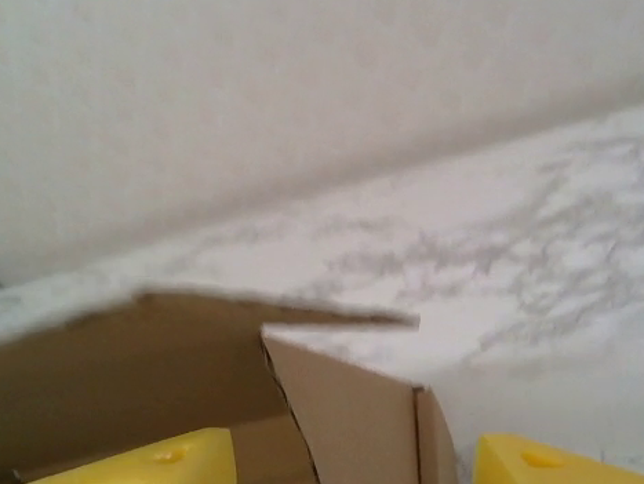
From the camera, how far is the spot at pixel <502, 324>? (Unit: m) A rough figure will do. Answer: 0.35
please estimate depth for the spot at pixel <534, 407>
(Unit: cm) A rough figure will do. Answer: 29
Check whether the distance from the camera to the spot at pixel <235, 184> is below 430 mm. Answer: no
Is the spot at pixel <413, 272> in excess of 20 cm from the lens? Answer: yes
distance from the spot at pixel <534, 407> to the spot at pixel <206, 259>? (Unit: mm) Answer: 405
